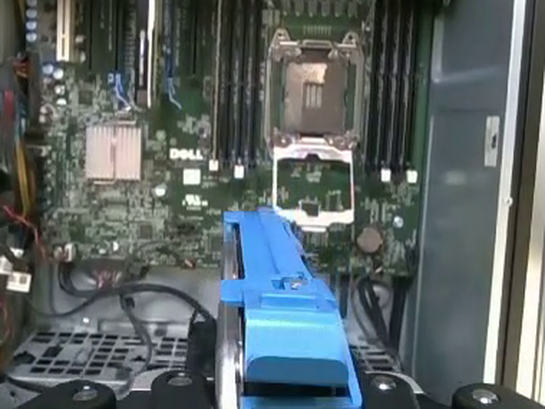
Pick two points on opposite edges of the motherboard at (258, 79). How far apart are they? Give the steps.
True span ≈ 31.3 cm
Opposite edges: (34, 73), (426, 85)
Span in pixels = √((426 − 34)² + (85 − 73)²) = 392 px
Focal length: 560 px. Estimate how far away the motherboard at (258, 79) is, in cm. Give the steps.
Distance = focal length × true span ÷ span in pixels = 560 × 31.3 ÷ 392 = 44.7 cm
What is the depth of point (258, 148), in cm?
45.5
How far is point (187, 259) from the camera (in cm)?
46.4
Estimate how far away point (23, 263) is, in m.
0.423
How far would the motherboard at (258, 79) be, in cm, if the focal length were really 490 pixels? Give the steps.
Distance = focal length × true span ÷ span in pixels = 490 × 31.3 ÷ 392 = 39.1 cm
